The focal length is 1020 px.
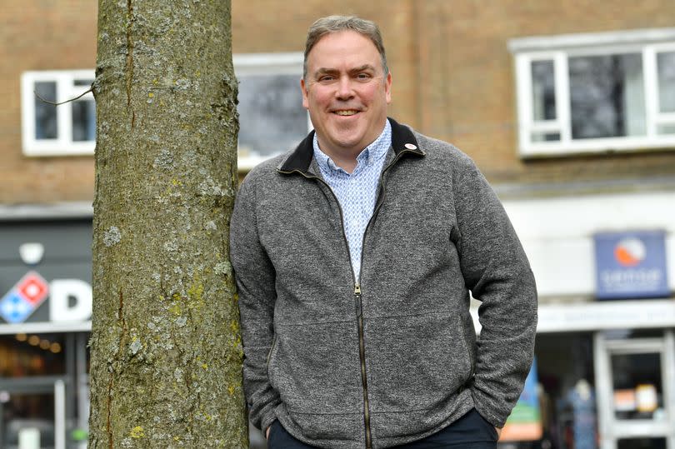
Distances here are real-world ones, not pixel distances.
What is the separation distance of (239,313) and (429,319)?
26.3 inches

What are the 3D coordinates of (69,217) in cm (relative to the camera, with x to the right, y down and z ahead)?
(-422, -12, 1602)

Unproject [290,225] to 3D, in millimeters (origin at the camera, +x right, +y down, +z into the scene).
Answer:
(-154, 3, 3330)

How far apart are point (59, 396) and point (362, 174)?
13.7 metres

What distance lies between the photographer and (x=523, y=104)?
1549 centimetres

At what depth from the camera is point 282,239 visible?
332 centimetres

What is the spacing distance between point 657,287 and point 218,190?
12930 millimetres

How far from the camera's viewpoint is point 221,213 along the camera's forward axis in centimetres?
339

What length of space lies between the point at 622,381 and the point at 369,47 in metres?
13.4

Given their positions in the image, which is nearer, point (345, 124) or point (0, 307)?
point (345, 124)

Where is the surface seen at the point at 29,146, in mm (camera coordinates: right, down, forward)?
(-4825, -1228, 15922)

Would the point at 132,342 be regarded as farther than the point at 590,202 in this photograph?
No

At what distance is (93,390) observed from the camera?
10.8ft

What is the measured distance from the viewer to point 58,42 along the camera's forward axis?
16031 millimetres

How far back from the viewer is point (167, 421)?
318 centimetres

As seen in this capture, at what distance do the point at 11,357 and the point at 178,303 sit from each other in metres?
13.7

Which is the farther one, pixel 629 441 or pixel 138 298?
pixel 629 441

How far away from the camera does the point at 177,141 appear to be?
131 inches

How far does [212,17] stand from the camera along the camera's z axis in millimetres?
3471

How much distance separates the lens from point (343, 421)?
10.2 feet

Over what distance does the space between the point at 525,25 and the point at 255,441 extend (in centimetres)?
774
